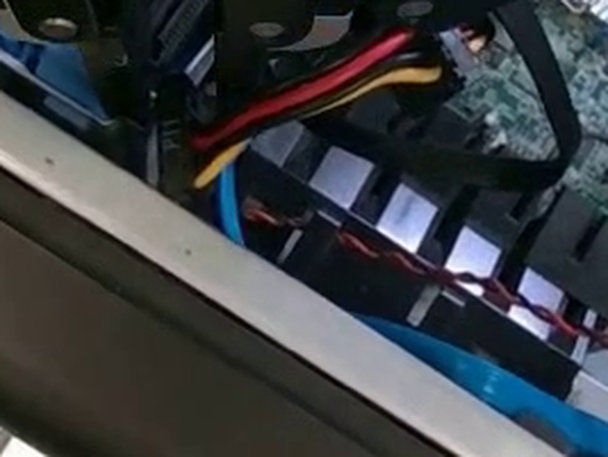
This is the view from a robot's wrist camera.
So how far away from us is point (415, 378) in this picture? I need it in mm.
158 mm
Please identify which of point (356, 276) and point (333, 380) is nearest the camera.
Point (333, 380)
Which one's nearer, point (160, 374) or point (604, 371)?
Point (160, 374)
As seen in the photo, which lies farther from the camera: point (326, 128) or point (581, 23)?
Point (581, 23)
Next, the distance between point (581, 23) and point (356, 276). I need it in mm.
174 mm
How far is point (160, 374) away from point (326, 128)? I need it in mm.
107 mm
